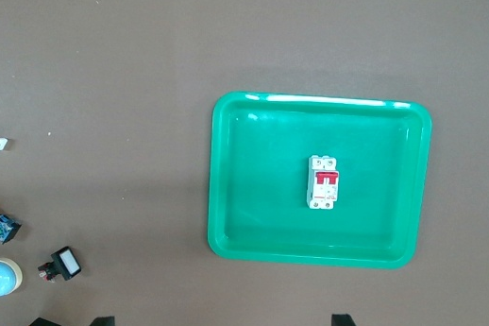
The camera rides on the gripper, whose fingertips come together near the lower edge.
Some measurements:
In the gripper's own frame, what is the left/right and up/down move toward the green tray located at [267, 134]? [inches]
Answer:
right 1.8 / up 3.8
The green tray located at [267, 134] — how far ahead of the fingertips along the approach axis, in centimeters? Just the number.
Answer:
43.1
